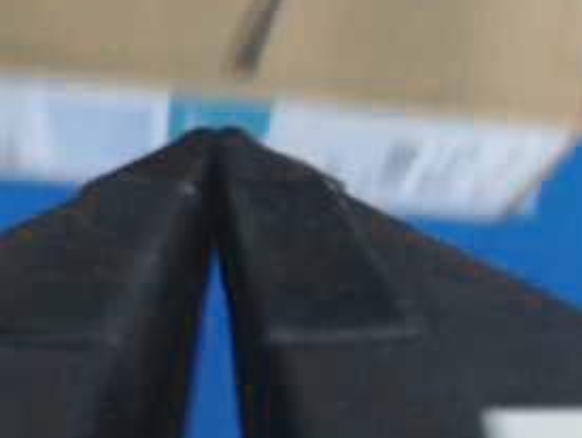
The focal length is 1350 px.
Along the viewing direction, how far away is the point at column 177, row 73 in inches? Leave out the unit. 10.8
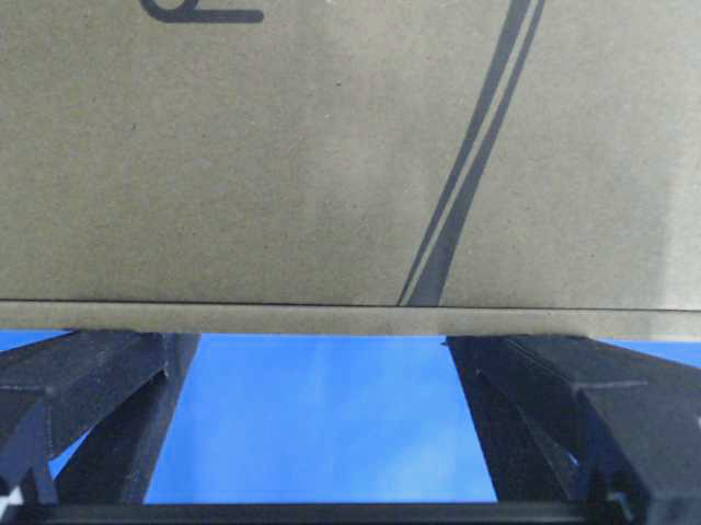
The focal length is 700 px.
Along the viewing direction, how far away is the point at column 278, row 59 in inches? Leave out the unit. 4.1
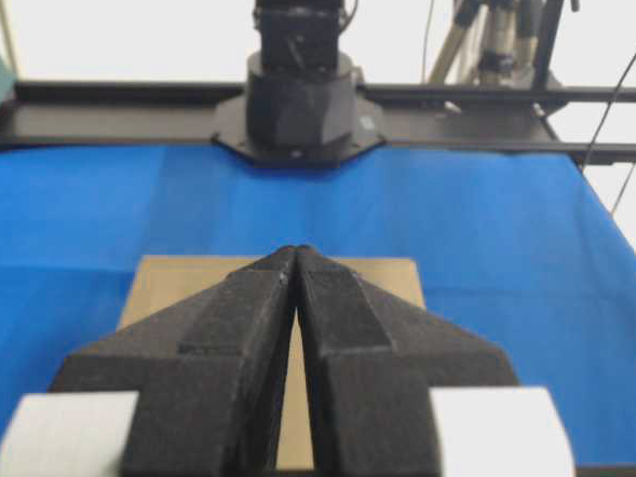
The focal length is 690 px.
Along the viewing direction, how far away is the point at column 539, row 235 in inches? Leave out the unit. 26.3
